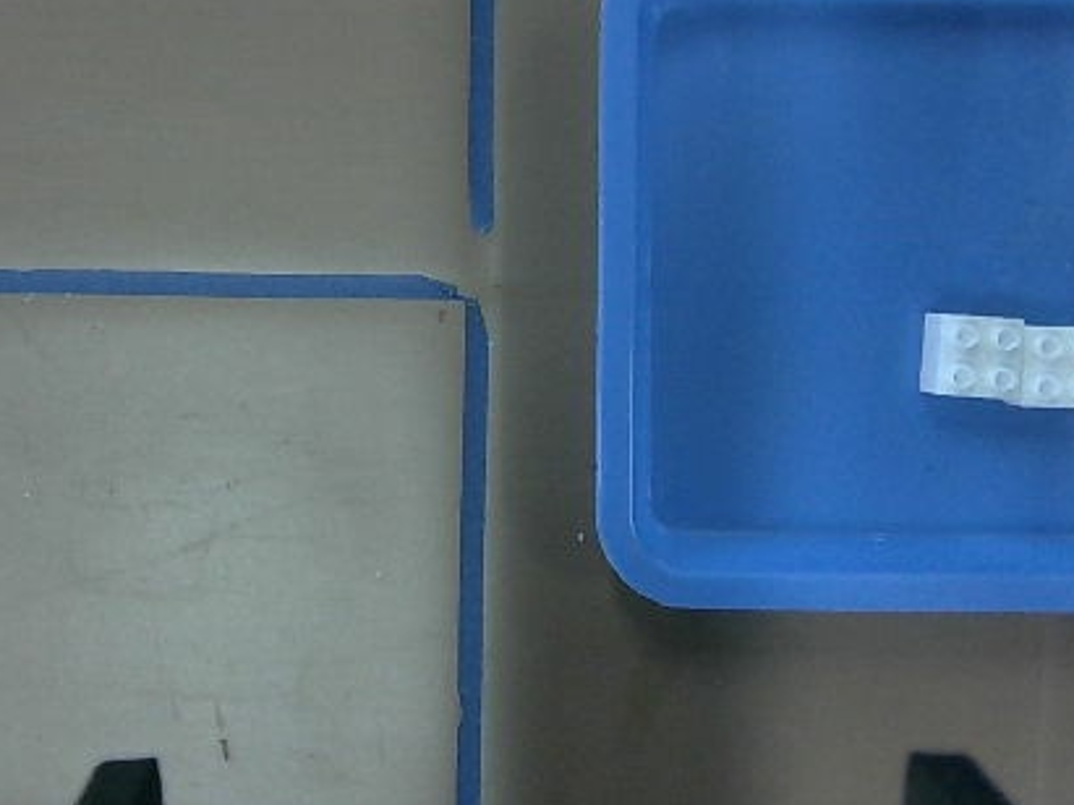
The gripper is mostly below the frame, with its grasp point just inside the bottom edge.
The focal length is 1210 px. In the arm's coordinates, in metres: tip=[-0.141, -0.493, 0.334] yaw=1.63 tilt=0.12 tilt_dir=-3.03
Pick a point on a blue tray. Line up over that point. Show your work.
Blue tray: at (876, 121)
Where the gripper would land: (490, 476)
Offset right in the picture ≈ 0.162 m
Offset up in the picture ≈ 0.143 m
Picture right, in the arm's axes = (cos(yaw), sin(yaw)) = (cos(1.63), sin(1.63)) = (-0.059, 0.998)
Picture up, in the arm's axes = (-sin(yaw), cos(yaw)) = (-0.998, -0.059)
Move = offset right × picture right + offset up × picture up = 0.162 × (-0.059, 0.998) + 0.143 × (-0.998, -0.059) = (-0.152, 0.153) m
Target = tip + move = (-0.141, -0.493) + (-0.152, 0.153) = (-0.293, -0.340) m
Length of the move = √((-0.152)² + 0.153²) = 0.216 m
Already lined up (within 0.02 m)? 0.216 ≥ 0.02, so no
